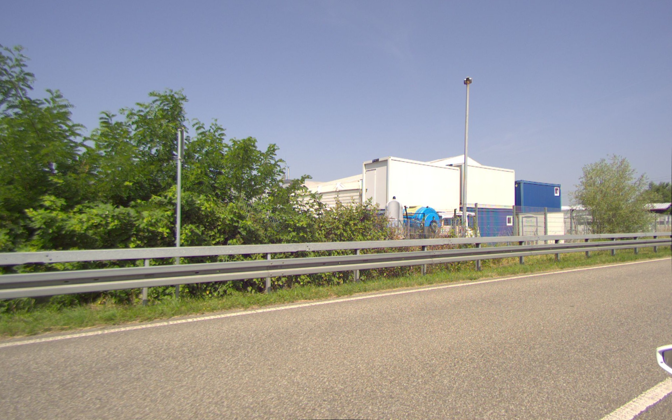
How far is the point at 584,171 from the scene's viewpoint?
18380mm

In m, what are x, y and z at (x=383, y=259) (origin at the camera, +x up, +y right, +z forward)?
(-0.99, 0.98, 7.48)

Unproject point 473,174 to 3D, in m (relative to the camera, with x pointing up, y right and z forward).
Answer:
(2.48, 9.06, 23.25)

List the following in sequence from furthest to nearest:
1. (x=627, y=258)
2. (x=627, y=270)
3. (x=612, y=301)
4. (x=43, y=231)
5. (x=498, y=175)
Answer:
(x=498, y=175) > (x=627, y=258) > (x=627, y=270) > (x=43, y=231) > (x=612, y=301)

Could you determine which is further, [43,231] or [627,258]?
[627,258]

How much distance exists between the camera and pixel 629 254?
12.5 metres

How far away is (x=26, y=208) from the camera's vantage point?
5.64 meters

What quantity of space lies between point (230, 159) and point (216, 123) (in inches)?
52.2

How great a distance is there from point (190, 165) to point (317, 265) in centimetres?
467

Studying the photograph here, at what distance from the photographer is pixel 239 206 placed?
25.8 ft

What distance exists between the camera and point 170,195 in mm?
6942

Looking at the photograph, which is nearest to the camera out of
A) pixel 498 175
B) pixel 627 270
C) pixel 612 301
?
pixel 612 301

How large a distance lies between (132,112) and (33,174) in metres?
2.29

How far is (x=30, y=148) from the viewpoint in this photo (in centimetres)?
681

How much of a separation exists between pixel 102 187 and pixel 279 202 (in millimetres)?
4216

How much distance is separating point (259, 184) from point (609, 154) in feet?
61.3

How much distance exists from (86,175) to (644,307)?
10.2 meters

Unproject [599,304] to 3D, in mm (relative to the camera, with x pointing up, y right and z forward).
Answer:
(-1472, 4356, 5747)

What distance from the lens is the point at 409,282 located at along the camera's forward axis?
7143 millimetres

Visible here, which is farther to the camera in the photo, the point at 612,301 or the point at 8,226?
the point at 8,226

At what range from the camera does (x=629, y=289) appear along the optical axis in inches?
273

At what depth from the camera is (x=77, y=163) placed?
7.36 meters

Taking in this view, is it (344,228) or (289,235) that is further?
(344,228)
